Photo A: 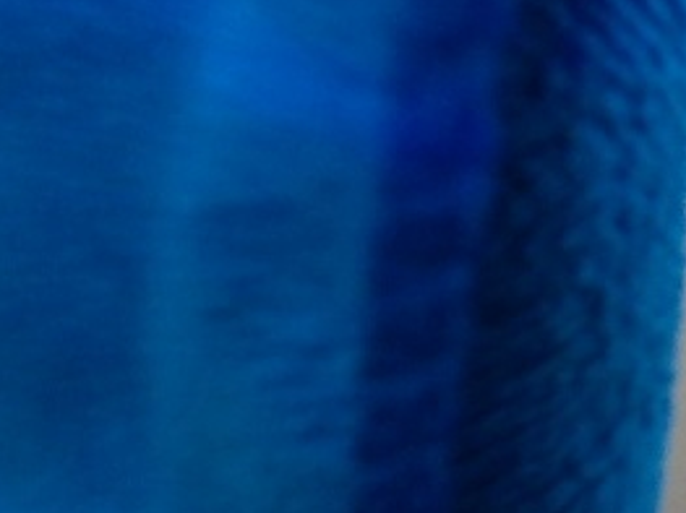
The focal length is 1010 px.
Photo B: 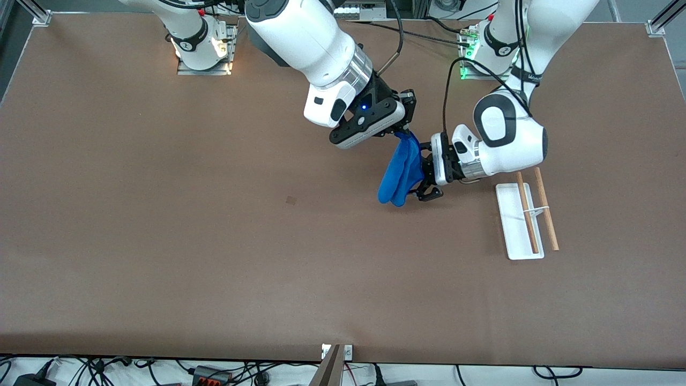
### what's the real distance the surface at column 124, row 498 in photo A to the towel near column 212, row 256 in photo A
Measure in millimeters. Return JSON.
{"estimate_mm": 40}

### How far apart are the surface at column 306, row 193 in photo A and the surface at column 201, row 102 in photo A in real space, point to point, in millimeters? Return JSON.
{"estimate_mm": 19}

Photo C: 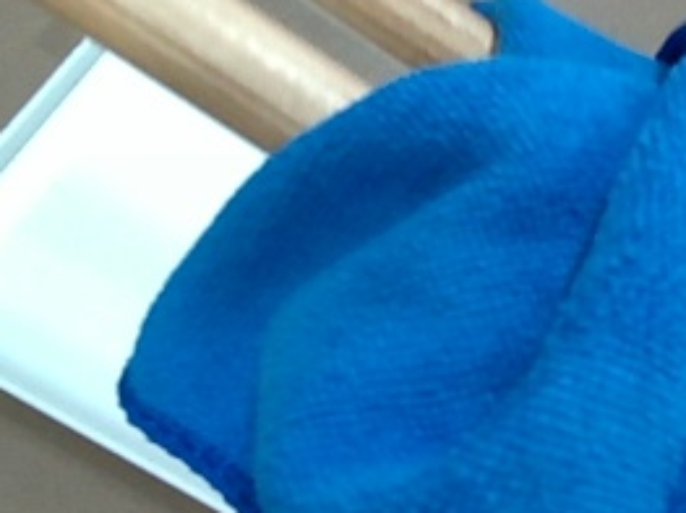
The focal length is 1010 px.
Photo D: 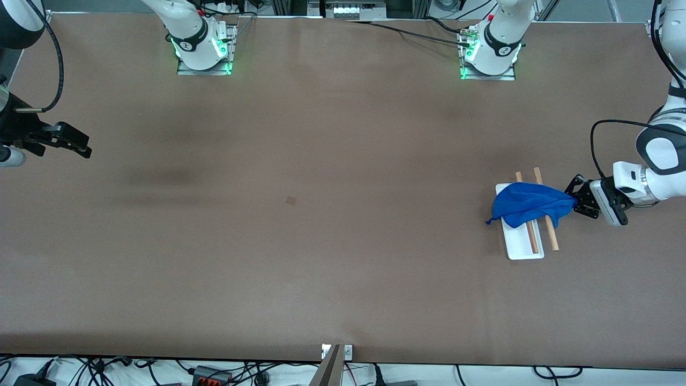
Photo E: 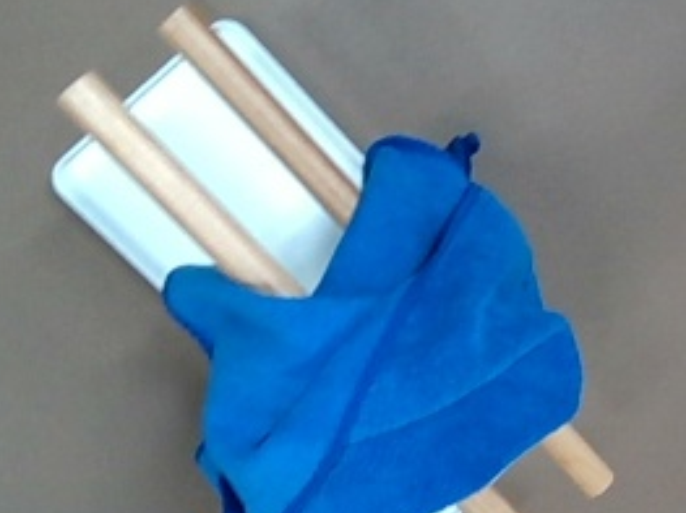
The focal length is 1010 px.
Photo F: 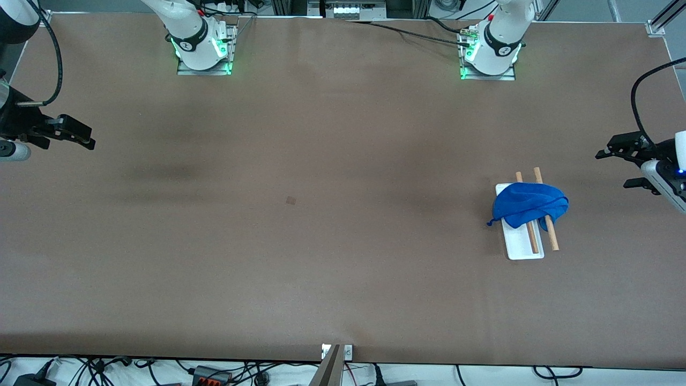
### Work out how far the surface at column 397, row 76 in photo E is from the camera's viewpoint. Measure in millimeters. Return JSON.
{"estimate_mm": 482}

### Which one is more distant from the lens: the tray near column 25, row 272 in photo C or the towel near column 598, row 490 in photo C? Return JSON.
{"estimate": "tray"}

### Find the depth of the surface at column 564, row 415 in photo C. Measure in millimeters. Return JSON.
{"estimate_mm": 101}

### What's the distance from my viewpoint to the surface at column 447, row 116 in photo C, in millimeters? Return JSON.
{"estimate_mm": 114}

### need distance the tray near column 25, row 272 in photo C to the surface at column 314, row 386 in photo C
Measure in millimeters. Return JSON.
{"estimate_mm": 161}

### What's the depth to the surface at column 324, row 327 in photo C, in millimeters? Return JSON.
{"estimate_mm": 116}

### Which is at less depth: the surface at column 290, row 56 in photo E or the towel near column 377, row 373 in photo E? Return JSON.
{"estimate": "towel near column 377, row 373 in photo E"}

